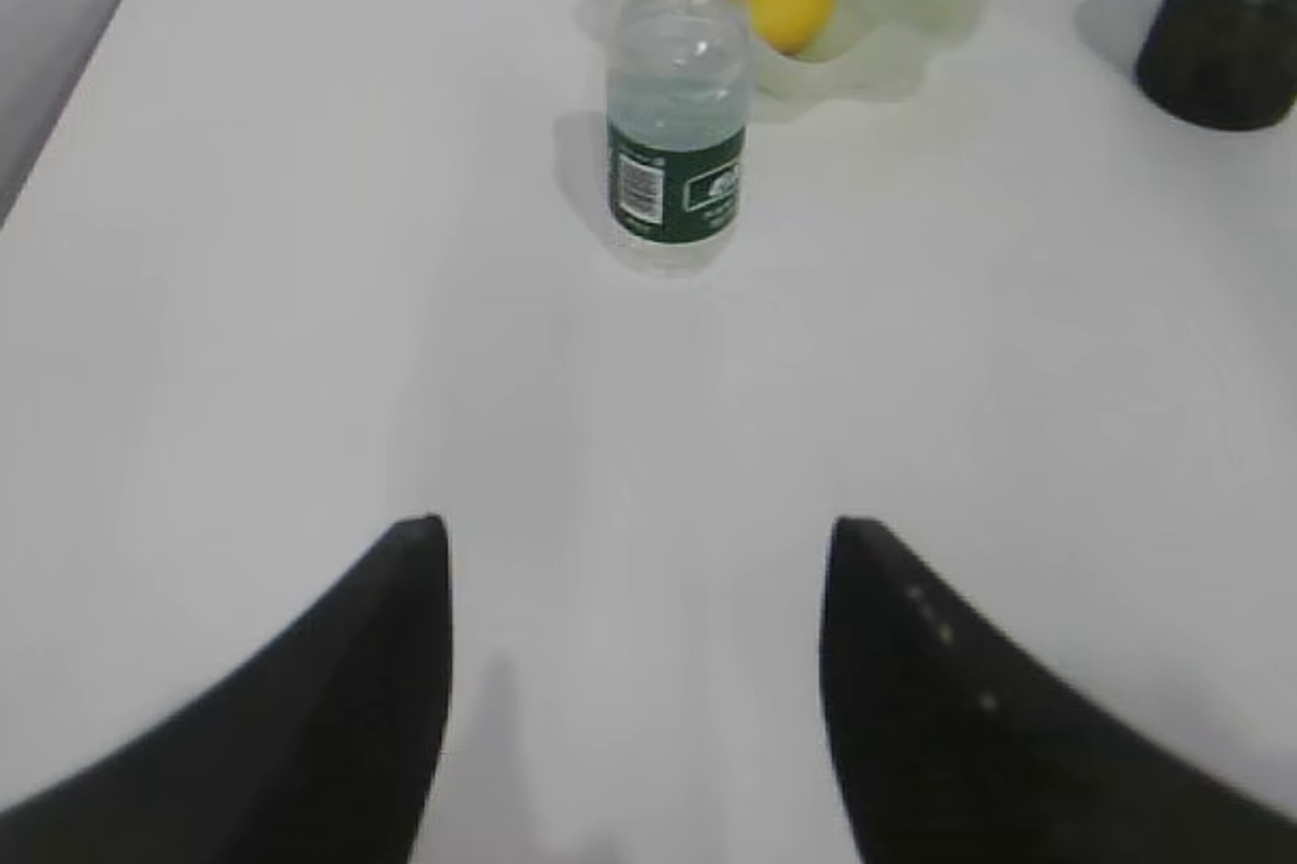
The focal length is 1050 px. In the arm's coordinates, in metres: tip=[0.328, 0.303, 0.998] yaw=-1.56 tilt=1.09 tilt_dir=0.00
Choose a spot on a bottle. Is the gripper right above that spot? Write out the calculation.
Bottle: at (680, 80)
Where the gripper would land: below the image
Offset right in the image ≈ 0.025 m
Offset up in the image ≈ 0.277 m
Image right, in the arm's axes = (cos(yaw), sin(yaw)) = (cos(-1.56), sin(-1.56)) = (0.011, -1.000)
Image up, in the arm's axes = (-sin(yaw), cos(yaw)) = (1.000, 0.011)
Move = offset right · image right + offset up · image up = 0.025 · (0.011, -1.000) + 0.277 · (1.000, 0.011) = (0.277, -0.022) m
New position = tip + move = (0.328, 0.303) + (0.277, -0.022) = (0.605, 0.281) m
Length of the move = √(0.277² + (-0.022)²) = 0.278 m
Lined up (within 0.02 m)? 0.278 ≥ 0.02, so no
